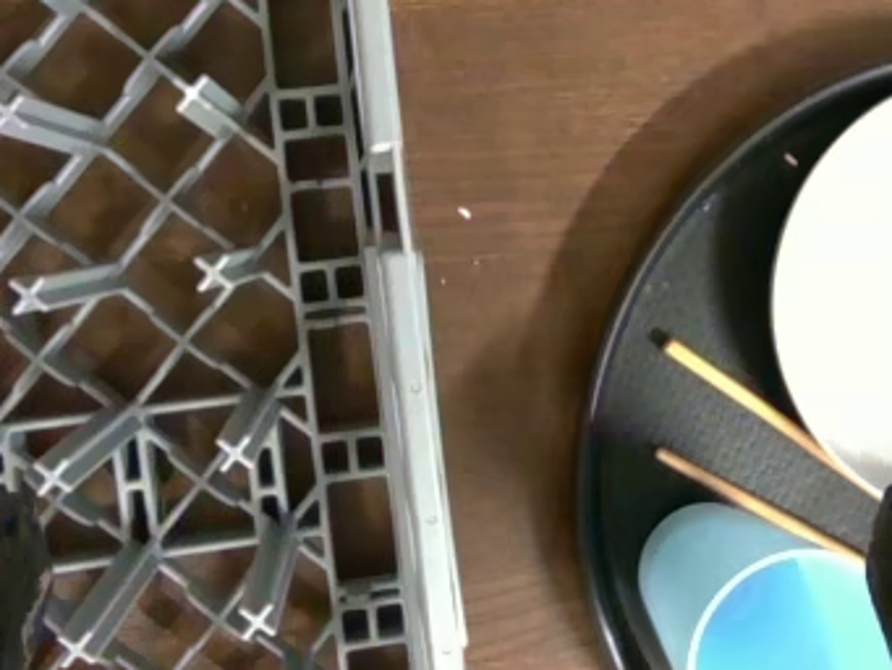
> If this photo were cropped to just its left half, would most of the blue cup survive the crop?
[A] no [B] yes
[A] no
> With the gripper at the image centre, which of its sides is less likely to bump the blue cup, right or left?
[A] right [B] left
[B] left
